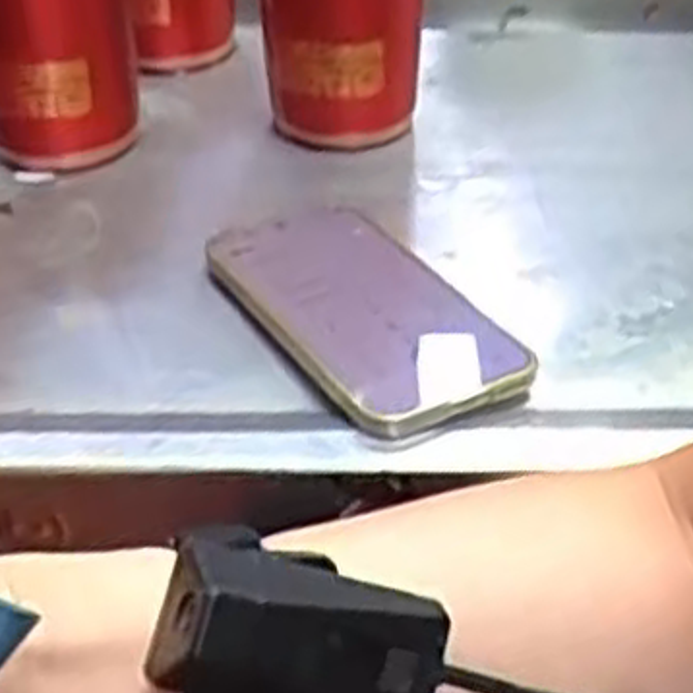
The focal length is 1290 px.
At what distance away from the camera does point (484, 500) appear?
401 mm

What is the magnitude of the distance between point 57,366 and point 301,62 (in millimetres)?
220

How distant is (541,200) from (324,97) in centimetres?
12.3

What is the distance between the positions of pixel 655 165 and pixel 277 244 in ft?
0.710

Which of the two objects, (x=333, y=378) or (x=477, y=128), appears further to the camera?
(x=477, y=128)

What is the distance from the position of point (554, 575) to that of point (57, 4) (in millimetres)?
444

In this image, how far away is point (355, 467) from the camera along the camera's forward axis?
45.8 centimetres

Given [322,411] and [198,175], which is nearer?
[322,411]

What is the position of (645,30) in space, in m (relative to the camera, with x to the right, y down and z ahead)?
(0.197, -0.208, 0.823)

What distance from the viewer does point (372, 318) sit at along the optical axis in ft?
1.706

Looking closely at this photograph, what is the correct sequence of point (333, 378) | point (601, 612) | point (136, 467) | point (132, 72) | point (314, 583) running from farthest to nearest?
point (132, 72)
point (333, 378)
point (136, 467)
point (601, 612)
point (314, 583)

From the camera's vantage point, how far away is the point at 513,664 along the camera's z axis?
0.350 meters

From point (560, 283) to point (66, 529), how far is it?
23.4 cm

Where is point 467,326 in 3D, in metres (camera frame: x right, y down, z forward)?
(0.048, -0.008, 0.512)

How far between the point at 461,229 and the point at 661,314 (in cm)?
11.1

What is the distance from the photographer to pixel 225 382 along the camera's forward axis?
0.503 metres

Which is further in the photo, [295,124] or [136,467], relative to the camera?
[295,124]

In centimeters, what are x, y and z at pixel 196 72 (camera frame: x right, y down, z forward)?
(-8.8, -16.1, 75.4)

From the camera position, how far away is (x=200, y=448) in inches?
18.29

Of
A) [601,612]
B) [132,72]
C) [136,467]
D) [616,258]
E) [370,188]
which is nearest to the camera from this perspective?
[601,612]

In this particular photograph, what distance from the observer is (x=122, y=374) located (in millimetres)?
511

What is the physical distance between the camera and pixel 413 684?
1.042ft

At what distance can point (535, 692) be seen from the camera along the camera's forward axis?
1.121 ft
